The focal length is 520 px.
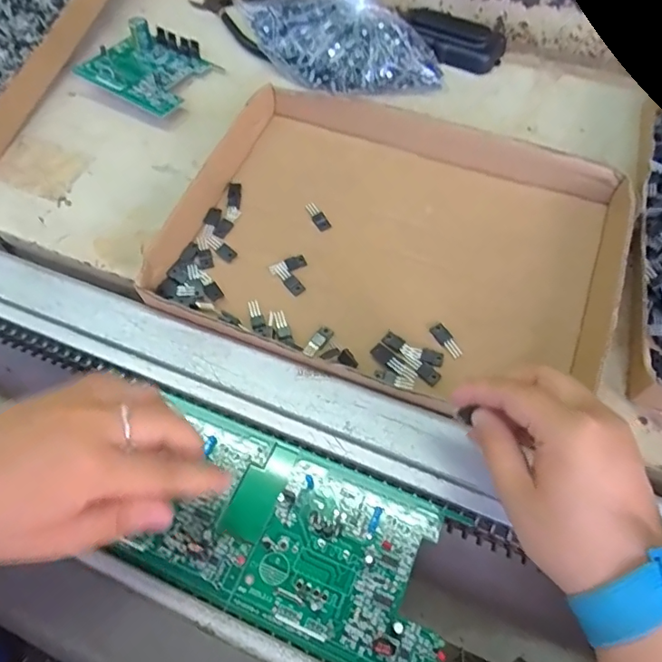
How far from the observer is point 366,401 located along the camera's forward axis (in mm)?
324

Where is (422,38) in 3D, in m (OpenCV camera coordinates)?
(0.091, -0.291, 0.513)

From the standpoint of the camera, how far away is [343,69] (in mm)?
481

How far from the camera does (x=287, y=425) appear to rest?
0.32 m

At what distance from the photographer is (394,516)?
0.977 ft

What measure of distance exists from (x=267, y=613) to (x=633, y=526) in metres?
0.18

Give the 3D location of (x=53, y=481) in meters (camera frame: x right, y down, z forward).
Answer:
(-0.118, 0.064, 0.220)

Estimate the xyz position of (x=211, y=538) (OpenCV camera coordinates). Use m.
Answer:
(-0.067, 0.116, 0.290)

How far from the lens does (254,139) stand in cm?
44.8

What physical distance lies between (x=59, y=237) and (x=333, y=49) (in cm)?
29.6

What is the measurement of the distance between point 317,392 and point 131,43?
16.77 inches

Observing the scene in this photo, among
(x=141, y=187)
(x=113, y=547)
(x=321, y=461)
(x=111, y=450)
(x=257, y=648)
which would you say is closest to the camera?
(x=111, y=450)

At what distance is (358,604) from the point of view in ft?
0.90

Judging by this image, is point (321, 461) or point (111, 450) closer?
point (111, 450)

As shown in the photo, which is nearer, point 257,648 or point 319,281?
point 257,648

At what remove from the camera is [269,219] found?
0.41 metres

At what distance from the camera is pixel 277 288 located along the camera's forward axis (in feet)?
1.26

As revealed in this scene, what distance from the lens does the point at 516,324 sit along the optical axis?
377 mm

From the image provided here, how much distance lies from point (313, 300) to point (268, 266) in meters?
0.04

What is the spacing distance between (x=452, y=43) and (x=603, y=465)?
45.1 cm

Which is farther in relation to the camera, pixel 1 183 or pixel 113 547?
pixel 1 183

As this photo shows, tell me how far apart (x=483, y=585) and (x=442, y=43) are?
1.600ft

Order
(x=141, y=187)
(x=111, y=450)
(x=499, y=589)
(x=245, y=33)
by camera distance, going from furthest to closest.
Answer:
(x=245, y=33), (x=141, y=187), (x=499, y=589), (x=111, y=450)
